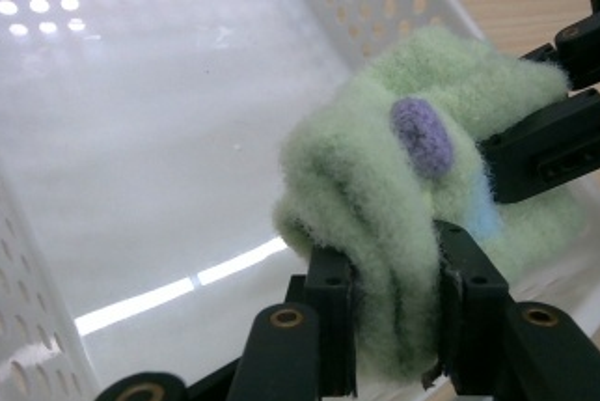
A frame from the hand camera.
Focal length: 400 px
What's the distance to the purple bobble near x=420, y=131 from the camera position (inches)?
3.3
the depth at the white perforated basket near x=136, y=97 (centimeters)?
20.2
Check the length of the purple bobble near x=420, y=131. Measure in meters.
0.018
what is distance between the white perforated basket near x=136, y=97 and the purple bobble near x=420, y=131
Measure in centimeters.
17.6
